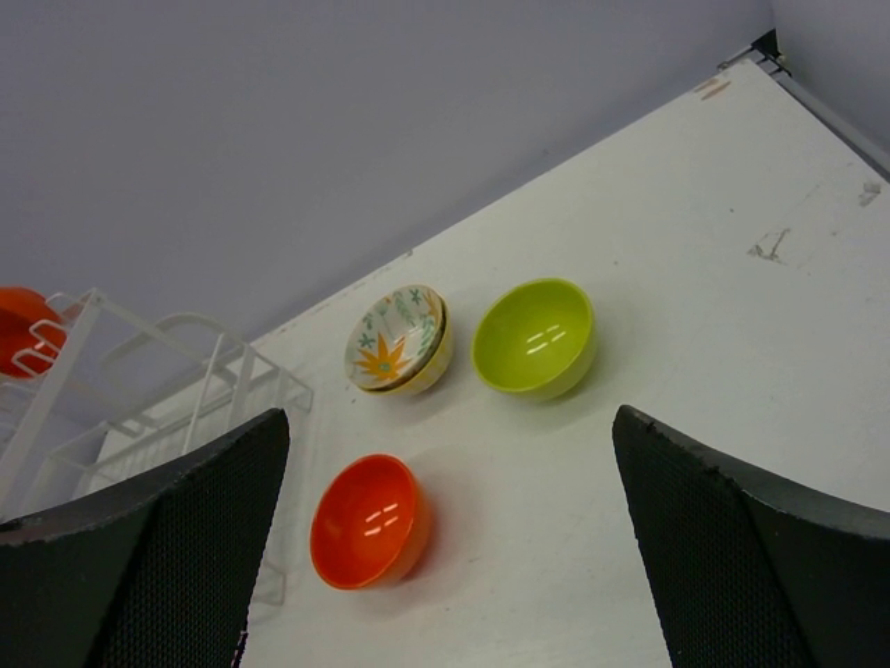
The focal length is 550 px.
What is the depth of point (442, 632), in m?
0.415
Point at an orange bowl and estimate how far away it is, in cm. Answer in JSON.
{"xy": [371, 522], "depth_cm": 47.9}
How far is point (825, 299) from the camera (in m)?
0.393
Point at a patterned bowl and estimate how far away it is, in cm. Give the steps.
Location: (394, 341)
Endpoints: (359, 386), (432, 291)
Apparent size = √((432 − 359)² + (386 − 291)²) = 120 px
Physical size ≈ 12.0 cm
Distance = focal length × physical size ÷ apparent size = 550 × 12.0 ÷ 120 = 55.0 cm
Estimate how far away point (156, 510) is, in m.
0.084
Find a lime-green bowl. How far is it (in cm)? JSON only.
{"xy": [536, 337], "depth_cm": 49.3}
